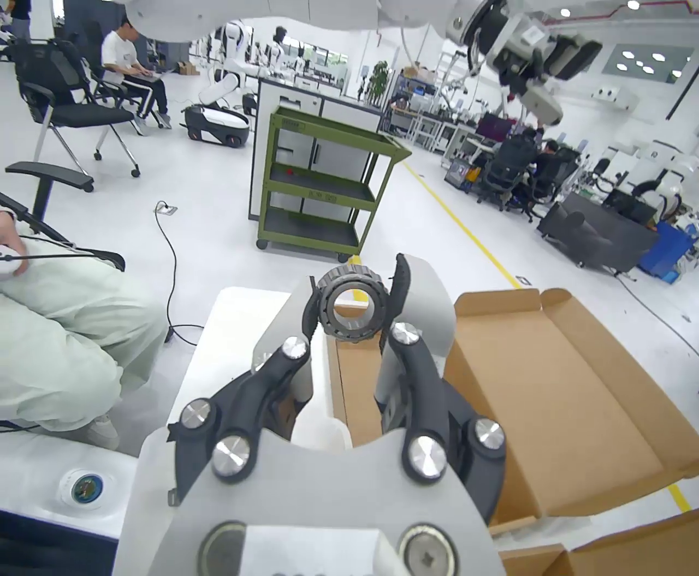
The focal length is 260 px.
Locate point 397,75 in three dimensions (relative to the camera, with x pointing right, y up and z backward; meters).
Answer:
(1.039, 3.684, -4.598)

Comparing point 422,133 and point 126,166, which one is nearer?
point 126,166

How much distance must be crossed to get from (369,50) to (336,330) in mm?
5951

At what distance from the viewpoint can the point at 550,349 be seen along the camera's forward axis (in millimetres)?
428

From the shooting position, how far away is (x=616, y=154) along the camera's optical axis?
2.698m

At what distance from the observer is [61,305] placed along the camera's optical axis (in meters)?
0.533

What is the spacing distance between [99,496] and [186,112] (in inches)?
127.86

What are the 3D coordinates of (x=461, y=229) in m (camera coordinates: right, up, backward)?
(1.225, 0.481, -2.610)

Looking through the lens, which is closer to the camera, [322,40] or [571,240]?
[571,240]

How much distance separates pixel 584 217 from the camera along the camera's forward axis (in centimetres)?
250.7

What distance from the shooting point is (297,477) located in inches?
2.15

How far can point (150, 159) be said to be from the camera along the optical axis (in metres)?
2.214

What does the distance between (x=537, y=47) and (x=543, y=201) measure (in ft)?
13.493

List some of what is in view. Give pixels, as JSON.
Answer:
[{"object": "dark toothed bearing ring", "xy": [353, 309]}]

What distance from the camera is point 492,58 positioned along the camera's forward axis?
0.268m

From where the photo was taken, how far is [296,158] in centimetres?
156.5

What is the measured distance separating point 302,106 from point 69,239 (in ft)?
4.608

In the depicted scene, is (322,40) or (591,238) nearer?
(591,238)
